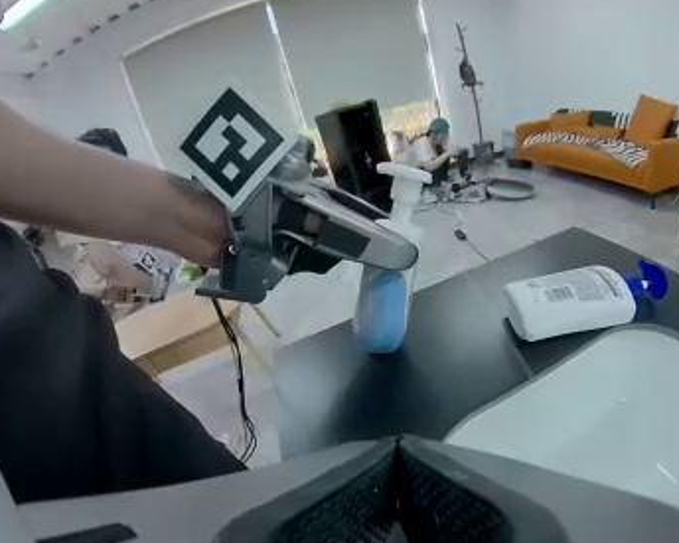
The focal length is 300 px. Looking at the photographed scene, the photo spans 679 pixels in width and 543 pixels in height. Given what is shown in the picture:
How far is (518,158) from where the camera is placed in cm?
298.4

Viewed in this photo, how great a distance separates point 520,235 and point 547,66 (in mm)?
2547

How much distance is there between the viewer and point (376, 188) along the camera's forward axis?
2.802m

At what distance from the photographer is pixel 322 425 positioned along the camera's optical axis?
0.243 m

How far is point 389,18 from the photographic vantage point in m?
2.957

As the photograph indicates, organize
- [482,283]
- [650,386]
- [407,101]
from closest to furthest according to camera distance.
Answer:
[650,386] → [482,283] → [407,101]

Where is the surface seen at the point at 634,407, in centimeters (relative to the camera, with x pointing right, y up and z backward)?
(27.5, -13.0, -18.0)

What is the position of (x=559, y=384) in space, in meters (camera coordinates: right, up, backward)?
(0.189, -0.099, -0.205)

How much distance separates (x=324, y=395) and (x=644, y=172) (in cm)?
270.9

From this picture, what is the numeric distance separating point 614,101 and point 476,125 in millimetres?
1658

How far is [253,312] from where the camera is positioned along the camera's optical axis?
6.860 ft

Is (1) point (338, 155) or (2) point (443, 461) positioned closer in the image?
(2) point (443, 461)

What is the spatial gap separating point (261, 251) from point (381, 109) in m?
3.761

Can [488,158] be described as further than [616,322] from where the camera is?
Yes

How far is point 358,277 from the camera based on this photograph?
2.048 m

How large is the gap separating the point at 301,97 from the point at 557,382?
12.342 feet

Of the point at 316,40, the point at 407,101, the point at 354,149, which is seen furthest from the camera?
the point at 407,101

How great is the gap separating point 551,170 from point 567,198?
3.000 ft

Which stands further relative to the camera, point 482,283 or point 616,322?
point 482,283

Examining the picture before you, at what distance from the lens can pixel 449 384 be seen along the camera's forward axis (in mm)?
234

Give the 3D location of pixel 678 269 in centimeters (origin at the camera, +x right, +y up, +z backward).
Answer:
(181.9, 4.7, -99.3)

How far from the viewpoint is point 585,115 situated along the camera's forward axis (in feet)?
7.563

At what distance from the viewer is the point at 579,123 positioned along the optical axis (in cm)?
238.1
